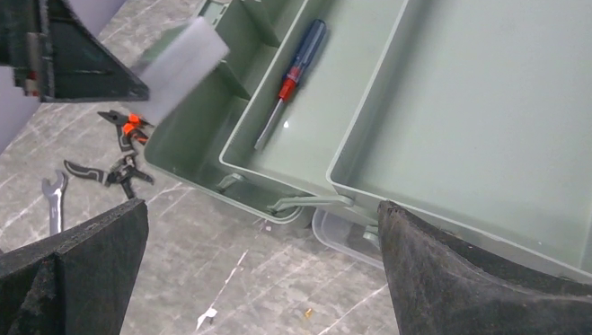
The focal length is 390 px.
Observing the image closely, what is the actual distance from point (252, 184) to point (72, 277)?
12.47 inches

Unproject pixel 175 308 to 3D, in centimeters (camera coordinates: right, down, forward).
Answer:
(-15.6, 18.2, 49.7)

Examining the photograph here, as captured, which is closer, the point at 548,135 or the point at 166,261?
the point at 548,135

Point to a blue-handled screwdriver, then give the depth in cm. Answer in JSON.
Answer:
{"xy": [296, 62], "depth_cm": 41.7}

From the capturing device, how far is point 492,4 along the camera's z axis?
13.03 inches

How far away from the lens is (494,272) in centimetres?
8.2

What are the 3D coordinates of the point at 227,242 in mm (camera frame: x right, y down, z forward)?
(-91, 99, 515)

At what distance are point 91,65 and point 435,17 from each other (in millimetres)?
290

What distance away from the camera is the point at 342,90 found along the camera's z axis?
412 mm

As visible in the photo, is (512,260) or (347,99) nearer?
(512,260)

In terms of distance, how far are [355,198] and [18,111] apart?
27.50 inches

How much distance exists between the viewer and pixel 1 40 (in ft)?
0.906

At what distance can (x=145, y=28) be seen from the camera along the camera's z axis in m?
0.702

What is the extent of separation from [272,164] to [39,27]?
0.752 feet

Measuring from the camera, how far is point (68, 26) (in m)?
0.283

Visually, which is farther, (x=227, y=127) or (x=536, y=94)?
(x=227, y=127)

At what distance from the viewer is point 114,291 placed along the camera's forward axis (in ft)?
0.385

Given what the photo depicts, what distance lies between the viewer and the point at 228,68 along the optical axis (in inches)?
20.72
